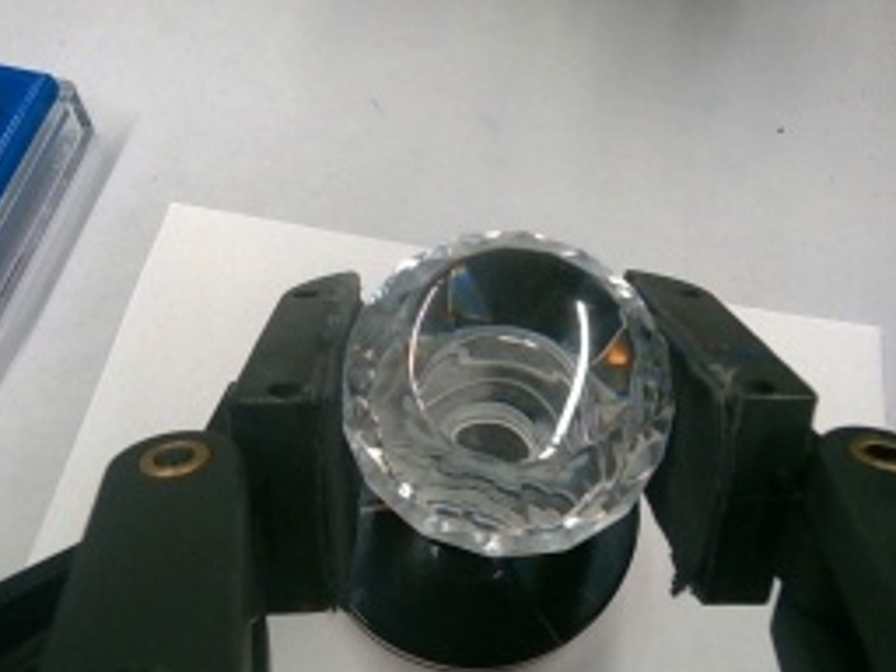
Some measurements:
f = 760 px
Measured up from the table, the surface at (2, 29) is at zero inches.
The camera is five inches above the table.
